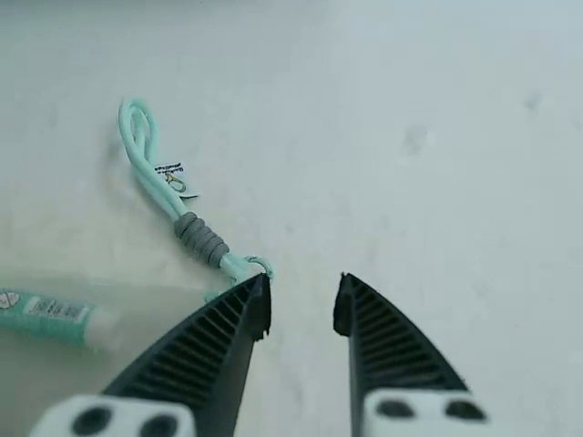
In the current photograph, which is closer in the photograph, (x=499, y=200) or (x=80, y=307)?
(x=80, y=307)

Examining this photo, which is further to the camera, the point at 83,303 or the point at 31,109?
the point at 31,109

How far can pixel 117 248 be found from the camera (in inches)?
9.60

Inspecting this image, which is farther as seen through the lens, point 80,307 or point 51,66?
point 51,66

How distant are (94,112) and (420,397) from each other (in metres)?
0.301

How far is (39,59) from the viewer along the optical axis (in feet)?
1.067

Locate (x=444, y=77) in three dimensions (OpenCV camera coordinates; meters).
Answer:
(0.121, -0.118, 0.344)

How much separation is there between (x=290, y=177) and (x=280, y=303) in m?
0.090

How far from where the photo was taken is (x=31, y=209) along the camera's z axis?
25.3cm

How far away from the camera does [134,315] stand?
0.735ft

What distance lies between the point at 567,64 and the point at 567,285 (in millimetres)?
225

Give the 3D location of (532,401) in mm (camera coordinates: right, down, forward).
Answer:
(121, 96, 215)

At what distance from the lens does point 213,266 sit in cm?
24.2

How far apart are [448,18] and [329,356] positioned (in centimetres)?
33.8

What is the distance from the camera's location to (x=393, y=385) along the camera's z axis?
3.27 inches

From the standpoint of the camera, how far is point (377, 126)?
311 mm

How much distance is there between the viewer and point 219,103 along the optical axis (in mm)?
312
